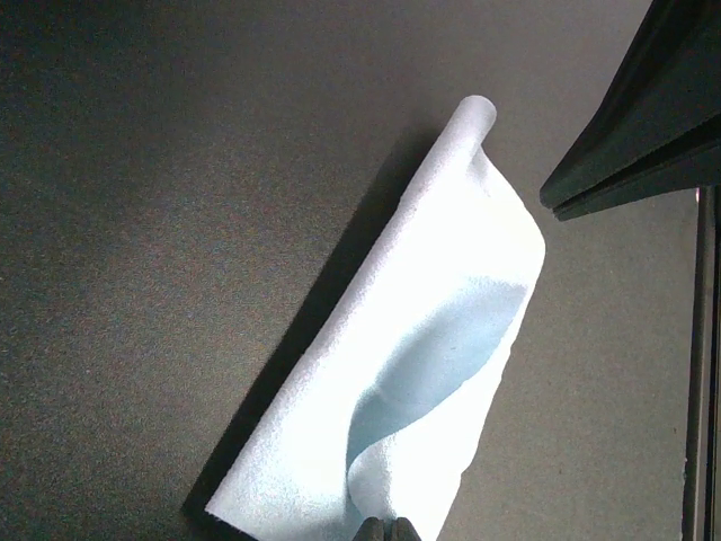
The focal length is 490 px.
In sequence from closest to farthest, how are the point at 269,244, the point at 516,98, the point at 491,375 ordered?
the point at 269,244, the point at 491,375, the point at 516,98

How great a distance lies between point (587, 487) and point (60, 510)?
16.6cm

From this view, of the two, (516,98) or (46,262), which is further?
(516,98)

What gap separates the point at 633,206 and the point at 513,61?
9.7 cm

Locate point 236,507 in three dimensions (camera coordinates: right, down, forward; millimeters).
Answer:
(-27, 51, 105)

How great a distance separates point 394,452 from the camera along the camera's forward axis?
125mm

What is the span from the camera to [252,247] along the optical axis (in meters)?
0.124

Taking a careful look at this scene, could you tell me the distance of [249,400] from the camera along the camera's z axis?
0.115 meters

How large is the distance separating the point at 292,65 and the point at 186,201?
0.053 metres

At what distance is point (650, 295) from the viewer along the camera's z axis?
0.753 feet

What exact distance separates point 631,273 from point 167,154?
20.5 centimetres

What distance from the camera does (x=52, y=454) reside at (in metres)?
0.093

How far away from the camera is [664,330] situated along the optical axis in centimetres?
23.0

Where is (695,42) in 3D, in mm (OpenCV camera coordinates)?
(61, -42, 85)

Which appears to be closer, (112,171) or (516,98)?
(112,171)

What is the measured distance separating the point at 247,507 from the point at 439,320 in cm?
7.2

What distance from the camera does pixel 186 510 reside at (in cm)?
10.3

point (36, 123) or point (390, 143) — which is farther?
point (390, 143)

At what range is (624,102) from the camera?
0.370 feet

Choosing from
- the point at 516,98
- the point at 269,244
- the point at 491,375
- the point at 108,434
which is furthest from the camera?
the point at 516,98

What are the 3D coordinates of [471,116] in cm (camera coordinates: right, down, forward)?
(3.7, -5.1, 16.2)

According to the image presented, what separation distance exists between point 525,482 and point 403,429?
5.9cm

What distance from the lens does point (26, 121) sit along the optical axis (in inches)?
4.05
